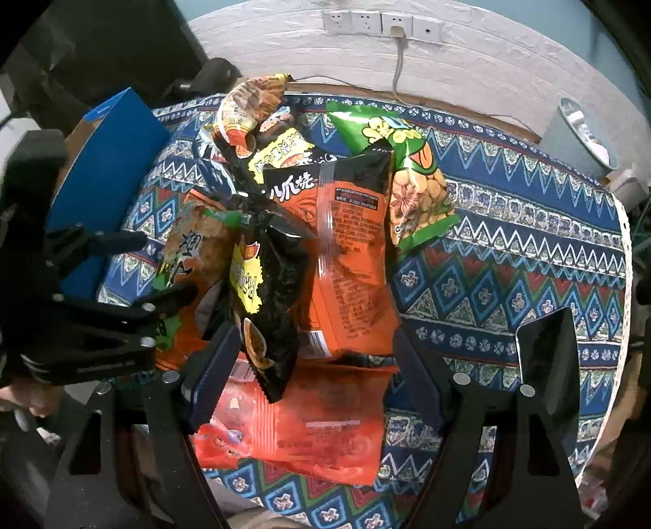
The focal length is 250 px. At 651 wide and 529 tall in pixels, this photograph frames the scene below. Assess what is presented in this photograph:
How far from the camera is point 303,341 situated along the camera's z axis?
0.142m

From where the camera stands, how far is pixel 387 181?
0.526ft

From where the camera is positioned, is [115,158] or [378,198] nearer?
[378,198]

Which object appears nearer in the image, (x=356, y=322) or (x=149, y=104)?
(x=356, y=322)

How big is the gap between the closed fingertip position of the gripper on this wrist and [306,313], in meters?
0.013

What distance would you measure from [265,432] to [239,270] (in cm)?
10.2

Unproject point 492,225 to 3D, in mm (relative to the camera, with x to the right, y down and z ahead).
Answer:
(160, -34, 183)

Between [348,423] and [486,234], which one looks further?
[486,234]

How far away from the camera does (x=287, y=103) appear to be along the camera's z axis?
0.218 meters

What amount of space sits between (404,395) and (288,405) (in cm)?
9.0

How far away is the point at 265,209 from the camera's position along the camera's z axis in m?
0.141

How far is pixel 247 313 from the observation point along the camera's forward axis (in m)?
0.129

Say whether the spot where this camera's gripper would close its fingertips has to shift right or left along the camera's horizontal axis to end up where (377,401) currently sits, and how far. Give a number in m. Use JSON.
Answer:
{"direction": "right", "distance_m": 0.040}

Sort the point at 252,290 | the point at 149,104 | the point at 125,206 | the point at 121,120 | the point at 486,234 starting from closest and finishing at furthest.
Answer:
1. the point at 252,290
2. the point at 486,234
3. the point at 121,120
4. the point at 125,206
5. the point at 149,104

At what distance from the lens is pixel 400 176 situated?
0.160m

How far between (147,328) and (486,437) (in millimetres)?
262

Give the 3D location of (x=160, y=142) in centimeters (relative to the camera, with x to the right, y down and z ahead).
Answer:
(-22.8, -17.9, 28.8)

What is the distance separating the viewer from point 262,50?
0.627m

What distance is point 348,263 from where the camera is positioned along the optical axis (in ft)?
0.472

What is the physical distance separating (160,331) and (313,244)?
133mm

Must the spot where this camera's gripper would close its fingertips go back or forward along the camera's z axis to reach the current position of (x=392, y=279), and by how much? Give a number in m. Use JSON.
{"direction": "forward", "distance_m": 0.067}

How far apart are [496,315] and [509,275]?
38 millimetres

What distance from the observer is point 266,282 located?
0.119 m

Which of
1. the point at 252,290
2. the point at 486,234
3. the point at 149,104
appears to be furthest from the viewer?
the point at 149,104

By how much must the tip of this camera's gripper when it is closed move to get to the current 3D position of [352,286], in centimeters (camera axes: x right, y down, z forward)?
(1.9, -2.4, 0.9)

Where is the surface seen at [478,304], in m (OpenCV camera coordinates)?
(0.135, 0.034, 0.174)

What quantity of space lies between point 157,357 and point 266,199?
15.0 centimetres
